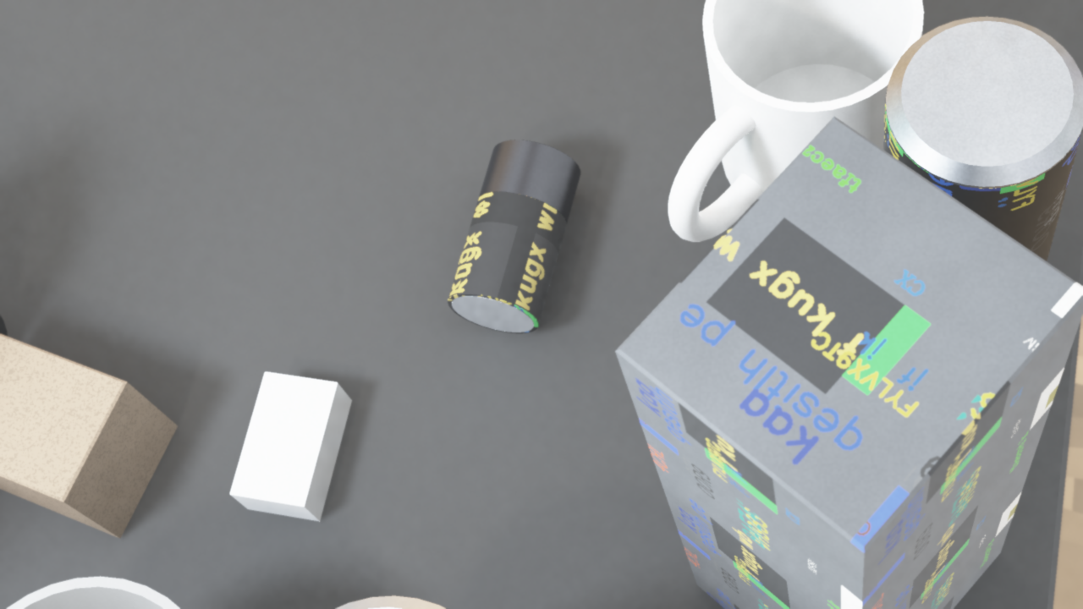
<question>For a two-finger grasp, how wide is the battery (millimeters)? Digits only.</question>
<answer>32</answer>
<question>Can you tell whether the block located at (x=291, y=446) is broader than 20 millimetres? Return a boolean.</question>
<answer>True</answer>
<question>Give an estimate of the overall length of the block located at (x=291, y=446). In millimeters, please. Digits only.</question>
<answer>48</answer>
<question>What is the longest measurement of the battery (millimeters)? Digits only.</question>
<answer>68</answer>
<question>Compute the depth of the box located at (x=850, y=388) in camera coordinates. In millimeters, please. Digits only.</question>
<answer>331</answer>
